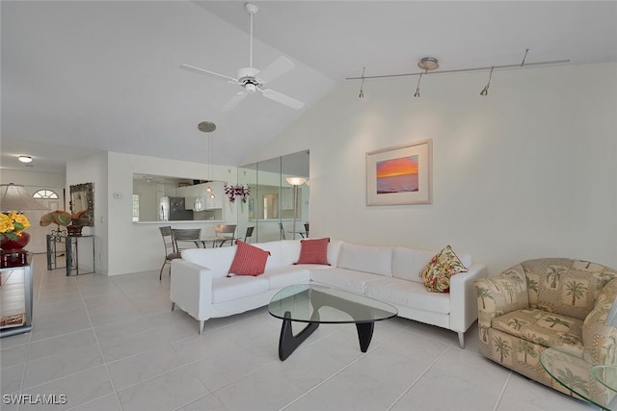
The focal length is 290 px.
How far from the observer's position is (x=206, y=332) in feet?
9.27

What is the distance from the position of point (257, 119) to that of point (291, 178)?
1.28 m

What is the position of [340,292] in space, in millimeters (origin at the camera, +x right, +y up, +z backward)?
(319, -857, -2830)

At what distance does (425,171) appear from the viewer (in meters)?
3.67

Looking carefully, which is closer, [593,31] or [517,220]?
[593,31]

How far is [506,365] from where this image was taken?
2119mm

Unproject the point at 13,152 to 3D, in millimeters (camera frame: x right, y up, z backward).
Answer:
(-5794, 1040, -5617)

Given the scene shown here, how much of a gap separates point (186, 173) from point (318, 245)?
12.2 ft

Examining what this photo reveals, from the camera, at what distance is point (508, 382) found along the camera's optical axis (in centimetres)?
201

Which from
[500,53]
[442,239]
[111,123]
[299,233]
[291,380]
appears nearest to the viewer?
[291,380]

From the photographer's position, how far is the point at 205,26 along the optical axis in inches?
124

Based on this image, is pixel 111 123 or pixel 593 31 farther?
pixel 111 123

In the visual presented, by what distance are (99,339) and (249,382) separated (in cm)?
168

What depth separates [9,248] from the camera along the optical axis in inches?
114

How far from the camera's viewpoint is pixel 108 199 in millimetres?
5242

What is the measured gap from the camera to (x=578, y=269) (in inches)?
92.0

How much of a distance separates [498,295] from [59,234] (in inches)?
326

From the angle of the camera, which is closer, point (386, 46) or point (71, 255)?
point (386, 46)

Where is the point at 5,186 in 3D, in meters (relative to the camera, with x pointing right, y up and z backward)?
(-3.06, 0.19, -2.89)

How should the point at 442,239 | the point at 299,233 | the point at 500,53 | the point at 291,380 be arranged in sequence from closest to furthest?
the point at 291,380
the point at 500,53
the point at 442,239
the point at 299,233

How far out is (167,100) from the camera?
4273 millimetres

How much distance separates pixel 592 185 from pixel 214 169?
20.8 feet

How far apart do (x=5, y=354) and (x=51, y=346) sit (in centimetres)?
29
